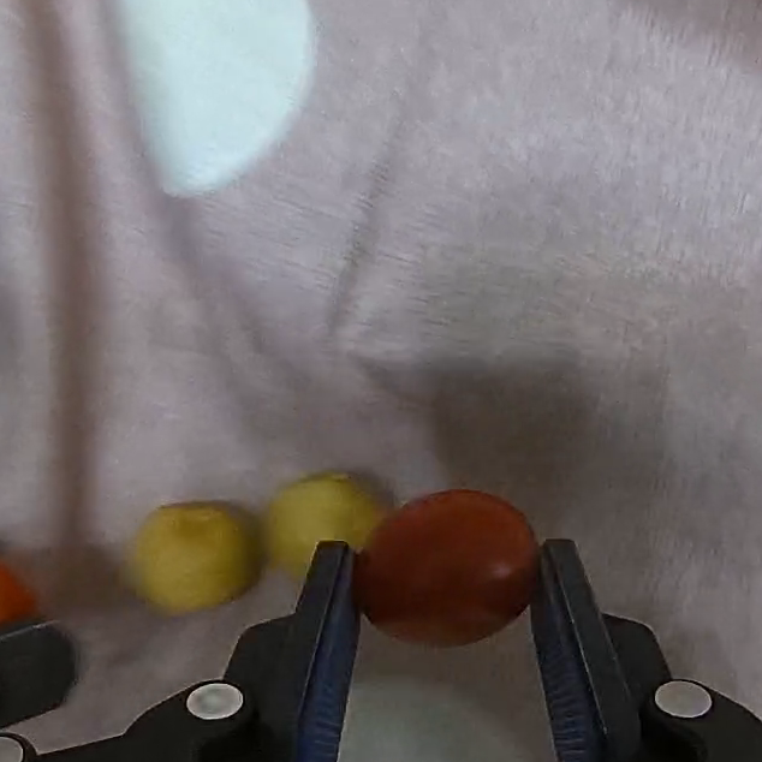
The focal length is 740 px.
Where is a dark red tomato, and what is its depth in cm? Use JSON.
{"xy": [446, 569], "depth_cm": 11.3}
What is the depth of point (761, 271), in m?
0.169
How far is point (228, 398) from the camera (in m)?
0.187
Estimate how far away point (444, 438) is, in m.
0.175
